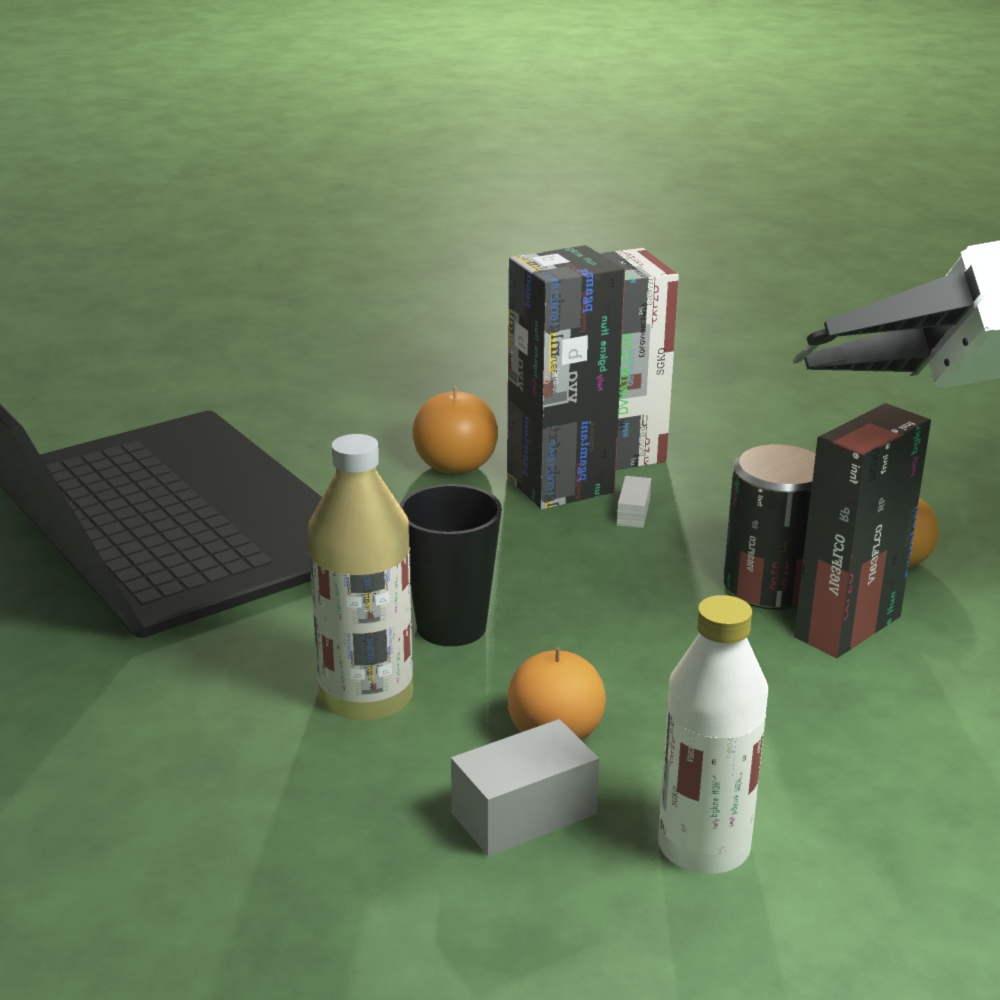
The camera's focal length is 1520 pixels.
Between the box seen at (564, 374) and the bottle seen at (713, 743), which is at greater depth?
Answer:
The box.
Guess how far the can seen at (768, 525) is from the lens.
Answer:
44.8 in.
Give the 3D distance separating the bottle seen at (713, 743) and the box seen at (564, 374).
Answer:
18.4 in.
